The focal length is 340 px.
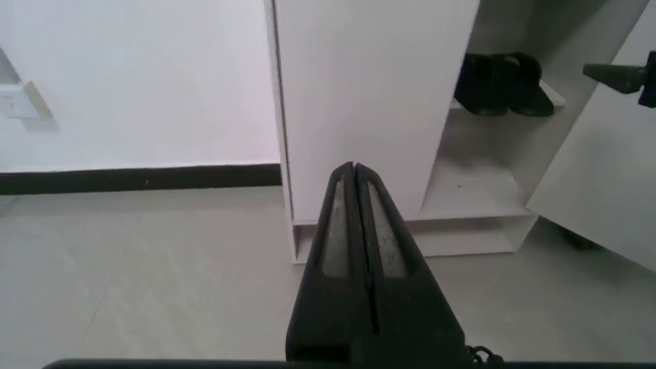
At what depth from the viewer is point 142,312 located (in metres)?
0.550

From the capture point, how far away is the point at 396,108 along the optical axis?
1.358ft

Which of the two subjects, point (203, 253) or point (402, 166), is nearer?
point (402, 166)

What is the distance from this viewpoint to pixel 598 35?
0.420m

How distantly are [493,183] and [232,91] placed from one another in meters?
0.502

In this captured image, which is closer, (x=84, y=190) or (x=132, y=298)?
(x=132, y=298)

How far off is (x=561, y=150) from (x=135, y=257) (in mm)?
734

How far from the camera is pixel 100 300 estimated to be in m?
0.563

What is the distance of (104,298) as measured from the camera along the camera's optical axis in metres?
0.564

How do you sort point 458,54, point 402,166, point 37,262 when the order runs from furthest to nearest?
1. point 37,262
2. point 402,166
3. point 458,54

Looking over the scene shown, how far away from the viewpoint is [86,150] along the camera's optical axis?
2.194 feet

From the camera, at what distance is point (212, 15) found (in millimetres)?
538

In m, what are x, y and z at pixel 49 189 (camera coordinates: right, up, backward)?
(-0.592, 0.000, -0.711)

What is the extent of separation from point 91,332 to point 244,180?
37.9cm

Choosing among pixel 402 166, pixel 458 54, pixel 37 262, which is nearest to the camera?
pixel 458 54

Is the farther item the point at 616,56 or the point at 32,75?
the point at 32,75

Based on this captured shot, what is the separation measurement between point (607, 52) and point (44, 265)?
93.8cm

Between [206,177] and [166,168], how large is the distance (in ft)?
0.271

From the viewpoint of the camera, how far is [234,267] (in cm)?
61.5

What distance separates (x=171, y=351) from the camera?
50.8 cm

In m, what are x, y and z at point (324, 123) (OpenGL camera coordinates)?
(-0.001, 0.082, -0.418)

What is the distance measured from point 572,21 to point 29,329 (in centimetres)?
94.3

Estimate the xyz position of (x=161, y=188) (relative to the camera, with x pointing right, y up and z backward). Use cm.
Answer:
(-36.0, 0.2, -73.1)
